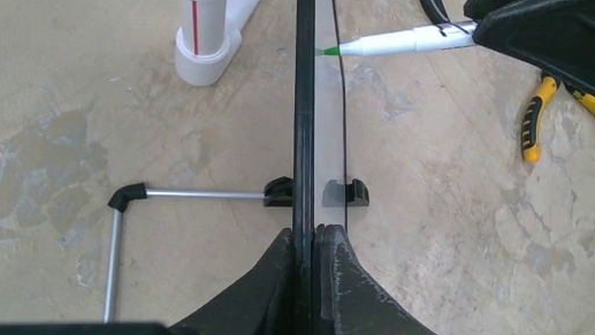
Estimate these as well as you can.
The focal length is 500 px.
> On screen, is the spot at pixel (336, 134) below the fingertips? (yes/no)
no
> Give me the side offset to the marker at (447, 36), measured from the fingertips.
right by 0.049 m
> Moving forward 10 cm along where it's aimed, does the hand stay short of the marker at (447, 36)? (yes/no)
no
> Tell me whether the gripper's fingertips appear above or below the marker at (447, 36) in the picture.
below
